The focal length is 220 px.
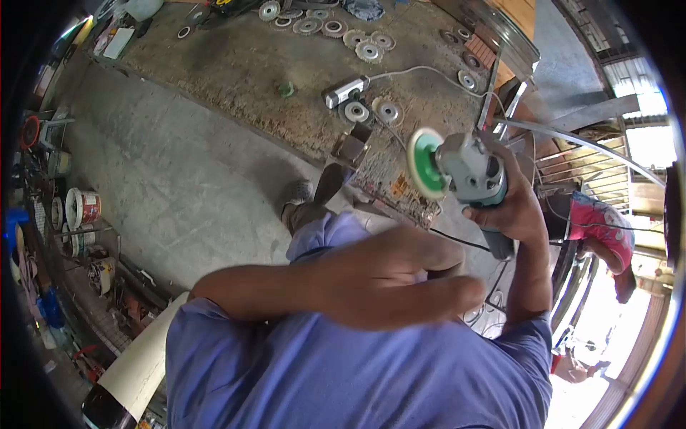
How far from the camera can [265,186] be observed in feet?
3.941

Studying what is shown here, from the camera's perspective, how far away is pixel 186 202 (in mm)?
1100

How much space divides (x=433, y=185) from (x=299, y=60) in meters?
0.487

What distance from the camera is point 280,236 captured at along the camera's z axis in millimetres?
1264

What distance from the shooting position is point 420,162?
0.268 meters

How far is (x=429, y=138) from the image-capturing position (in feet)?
0.910

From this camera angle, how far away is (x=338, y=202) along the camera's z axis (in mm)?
1302

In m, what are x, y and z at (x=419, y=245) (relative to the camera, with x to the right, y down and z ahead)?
(0.045, 0.017, 0.134)

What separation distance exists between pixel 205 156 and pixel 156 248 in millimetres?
708

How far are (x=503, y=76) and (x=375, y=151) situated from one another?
146.4cm

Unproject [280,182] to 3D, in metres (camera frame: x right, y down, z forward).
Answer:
(-0.382, -0.202, 1.207)

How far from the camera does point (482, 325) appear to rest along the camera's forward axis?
1.726 meters

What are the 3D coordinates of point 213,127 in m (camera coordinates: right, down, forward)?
(-0.817, -0.551, 1.079)

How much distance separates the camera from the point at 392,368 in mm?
159

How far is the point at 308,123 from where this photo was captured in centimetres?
49.6
